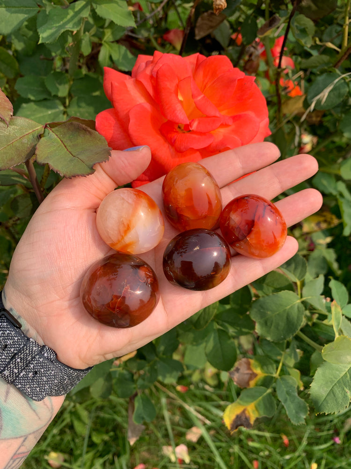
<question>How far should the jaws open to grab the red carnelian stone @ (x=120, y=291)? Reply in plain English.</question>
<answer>Just about 1.6 in.</answer>
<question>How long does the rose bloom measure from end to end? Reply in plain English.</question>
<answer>Probably 3.6 in.</answer>
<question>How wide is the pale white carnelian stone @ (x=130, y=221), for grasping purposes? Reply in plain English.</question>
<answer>1.3 in, roughly.</answer>
